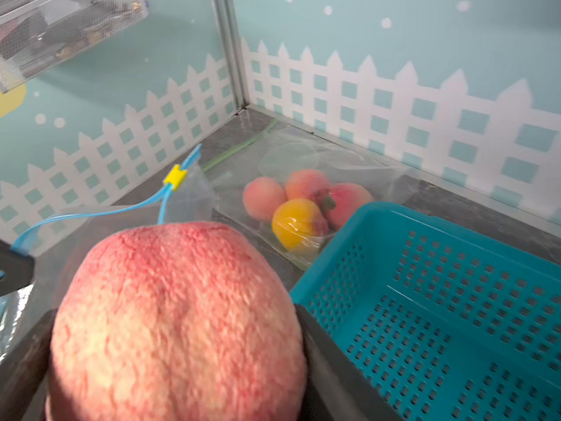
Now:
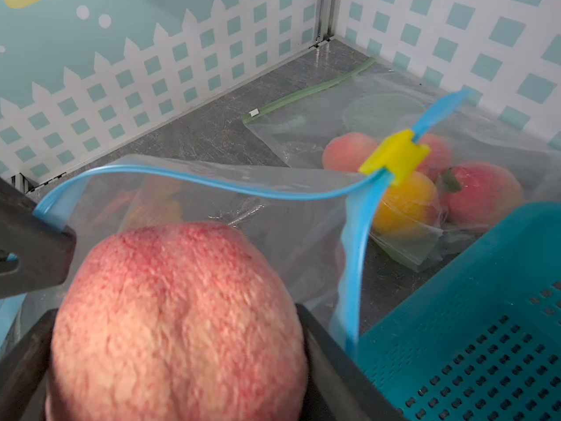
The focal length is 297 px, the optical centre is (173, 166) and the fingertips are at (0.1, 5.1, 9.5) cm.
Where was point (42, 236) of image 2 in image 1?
[17, 259]
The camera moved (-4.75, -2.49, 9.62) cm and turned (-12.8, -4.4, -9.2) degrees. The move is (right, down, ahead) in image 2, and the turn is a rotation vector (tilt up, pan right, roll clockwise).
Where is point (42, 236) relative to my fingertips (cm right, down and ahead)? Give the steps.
Match in image 1: (17, 259)
Lens distortion: small, but non-square pixels can throw off triangulation
Estimated depth: about 9.5 cm
Right of the camera = (x - centre x) * depth / focal length = (42 - 173) * 9.5 / 297 = -4.2 cm
Down from the camera = (y - centre y) * depth / focal length = (236 - 166) * 9.5 / 297 = 2.2 cm
From the fingertips = (right, down, depth) - fingertips = (-4.2, 2.2, 9.5) - (0.1, 5.1, 9.5) = (-4.3, -2.9, 0.0) cm
Between the fingers? no
